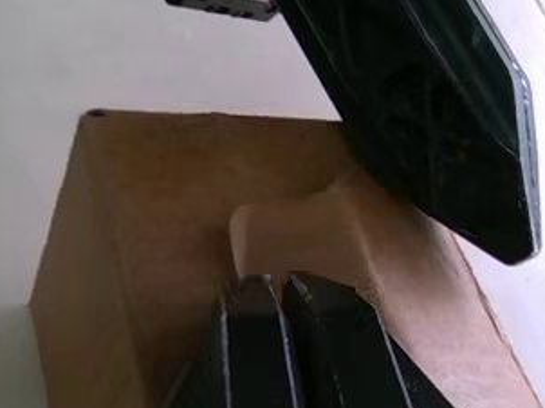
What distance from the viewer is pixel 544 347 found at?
213 millimetres

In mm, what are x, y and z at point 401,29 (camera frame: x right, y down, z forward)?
(21, -28, 119)

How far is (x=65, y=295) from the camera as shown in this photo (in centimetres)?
12.8

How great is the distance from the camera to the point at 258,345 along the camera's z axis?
0.078 m

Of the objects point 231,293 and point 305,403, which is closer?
point 305,403

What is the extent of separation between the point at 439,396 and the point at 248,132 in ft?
0.220

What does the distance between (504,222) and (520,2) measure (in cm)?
24.5

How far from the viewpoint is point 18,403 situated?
0.142 m

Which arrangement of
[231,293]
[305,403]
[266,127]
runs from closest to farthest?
[305,403]
[231,293]
[266,127]

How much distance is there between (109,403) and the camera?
0.105 m

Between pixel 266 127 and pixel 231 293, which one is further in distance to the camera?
pixel 266 127

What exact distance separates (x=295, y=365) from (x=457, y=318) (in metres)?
0.050

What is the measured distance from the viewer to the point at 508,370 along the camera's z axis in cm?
11.6

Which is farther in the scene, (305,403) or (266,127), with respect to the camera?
(266,127)

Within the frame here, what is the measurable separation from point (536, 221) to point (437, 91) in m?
0.028

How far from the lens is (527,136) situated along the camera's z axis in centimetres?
11.9

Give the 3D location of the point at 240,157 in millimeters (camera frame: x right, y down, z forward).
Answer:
(-6, -8, 122)

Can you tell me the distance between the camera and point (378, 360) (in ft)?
0.242

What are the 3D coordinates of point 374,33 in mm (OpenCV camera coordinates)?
(17, -28, 122)

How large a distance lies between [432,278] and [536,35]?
0.774 ft

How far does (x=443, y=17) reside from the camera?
0.118 metres

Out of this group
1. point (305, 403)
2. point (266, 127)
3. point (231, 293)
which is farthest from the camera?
point (266, 127)

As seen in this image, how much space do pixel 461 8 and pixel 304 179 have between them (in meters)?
0.037
